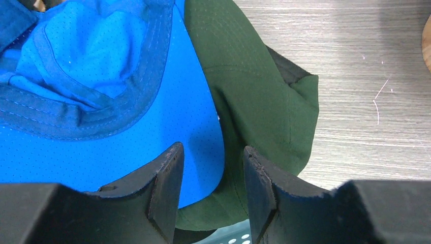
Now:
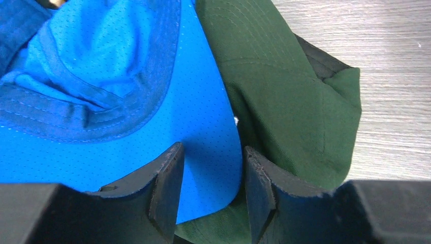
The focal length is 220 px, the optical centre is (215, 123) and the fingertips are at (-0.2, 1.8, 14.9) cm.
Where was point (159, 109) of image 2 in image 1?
[149, 109]
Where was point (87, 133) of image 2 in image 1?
[80, 132]
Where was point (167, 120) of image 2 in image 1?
[158, 119]
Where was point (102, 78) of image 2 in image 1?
[97, 80]
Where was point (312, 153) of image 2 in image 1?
[281, 144]
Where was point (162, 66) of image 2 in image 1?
[153, 71]
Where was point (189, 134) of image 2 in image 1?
[177, 131]
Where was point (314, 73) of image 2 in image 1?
[282, 79]
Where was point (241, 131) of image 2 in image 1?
[222, 126]
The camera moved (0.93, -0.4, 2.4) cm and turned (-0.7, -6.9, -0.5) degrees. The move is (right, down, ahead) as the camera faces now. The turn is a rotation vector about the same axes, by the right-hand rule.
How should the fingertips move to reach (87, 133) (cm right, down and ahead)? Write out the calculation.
Match in image 1: (80, 132)
Lens distortion: small
Corrected for the turn = (80, 132) rotated by (0.7, 6.9, 0.5) degrees = (114, 128)
Parallax in x = 114 - 87 = 27 px
Pixels from centre = 114 - 215 = -101 px
Depth = (focal length * move right - pixels from centre * move ahead) / parallax = (220 * 0.93 - (-101) * 2.4) / 27 = (204.6 - (-242.4)) / 27 = 447 / 27 = 16.6 cm
Right of the camera = (x - centre x) * depth / focal length = (87 - 215) * 16.6 / 220 = -9.7 cm
Down from the camera = (y - centre y) * depth / focal length = (133 - 123) * 16.6 / 220 = 0.8 cm
From the fingertips = (right, down, depth) - fingertips = (-9.7, 0.8, 16.6) - (-0.2, 1.8, 14.9) = (-9.5, -1.0, 1.7) cm
Is that point where the fingertips would close? no
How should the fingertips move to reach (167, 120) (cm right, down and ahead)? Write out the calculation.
Match in image 1: (158, 119)
Lens distortion: small
Corrected for the turn = (158, 119) rotated by (0.7, 6.9, 0.5) degrees = (186, 116)
Parallax in x = 186 - 167 = 19 px
Pixels from centre = 186 - 215 = -29 px
Depth = (focal length * move right - pixels from centre * move ahead) / parallax = (220 * 0.93 - (-29) * 2.4) / 19 = (204.6 - (-69.6)) / 19 = 274.2 / 19 = 14.4 cm
Right of the camera = (x - centre x) * depth / focal length = (167 - 215) * 14.4 / 220 = -3.1 cm
Down from the camera = (y - centre y) * depth / focal length = (120 - 123) * 14.4 / 220 = -0.2 cm
From the fingertips = (right, down, depth) - fingertips = (-3.1, -0.2, 14.4) - (-0.2, 1.8, 14.9) = (-2.9, -2.0, -0.5) cm
Is that point where the fingertips would close? maybe
